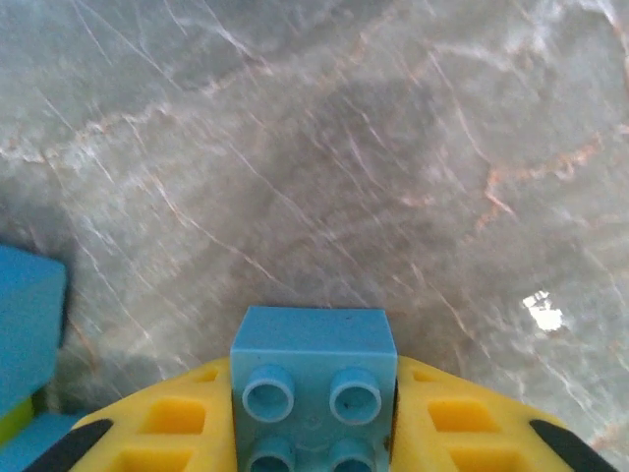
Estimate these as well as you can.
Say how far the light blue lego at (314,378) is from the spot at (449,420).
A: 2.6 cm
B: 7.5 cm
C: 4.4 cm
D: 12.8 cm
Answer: A
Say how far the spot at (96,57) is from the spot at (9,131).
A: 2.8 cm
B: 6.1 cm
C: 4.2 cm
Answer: A
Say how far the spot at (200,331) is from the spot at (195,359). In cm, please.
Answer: 0.8 cm
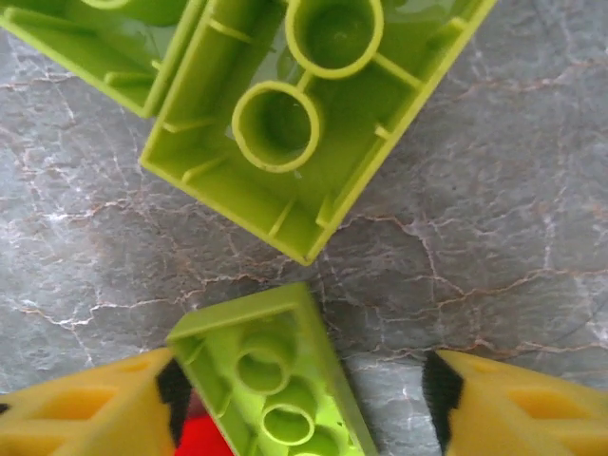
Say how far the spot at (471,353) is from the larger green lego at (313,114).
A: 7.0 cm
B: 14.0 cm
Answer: A
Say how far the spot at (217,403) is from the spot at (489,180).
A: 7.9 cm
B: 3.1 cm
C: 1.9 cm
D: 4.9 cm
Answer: A
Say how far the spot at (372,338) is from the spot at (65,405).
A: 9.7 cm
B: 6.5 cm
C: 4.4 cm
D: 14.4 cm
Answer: B
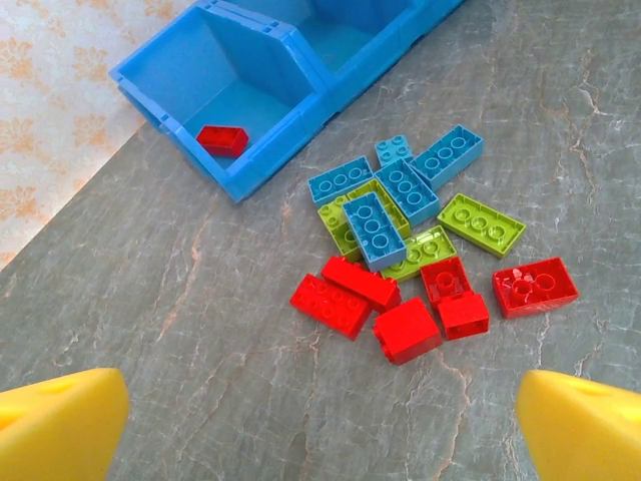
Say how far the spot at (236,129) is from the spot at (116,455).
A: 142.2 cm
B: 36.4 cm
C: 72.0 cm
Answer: B
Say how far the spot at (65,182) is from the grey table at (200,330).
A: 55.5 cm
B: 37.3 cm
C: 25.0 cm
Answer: B
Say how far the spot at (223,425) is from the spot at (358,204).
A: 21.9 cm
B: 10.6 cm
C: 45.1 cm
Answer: A
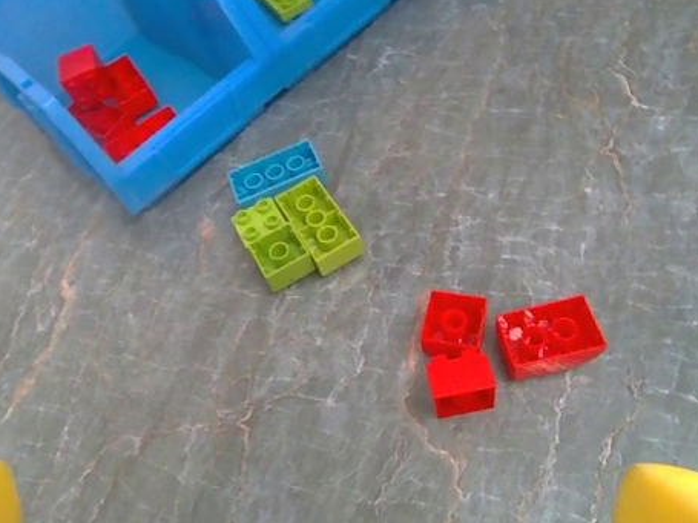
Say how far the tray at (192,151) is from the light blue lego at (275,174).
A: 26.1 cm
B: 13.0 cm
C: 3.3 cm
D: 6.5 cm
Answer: D
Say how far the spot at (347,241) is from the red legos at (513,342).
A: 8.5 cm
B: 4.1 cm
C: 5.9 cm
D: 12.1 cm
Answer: D
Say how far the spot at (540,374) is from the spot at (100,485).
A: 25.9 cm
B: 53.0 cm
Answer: A
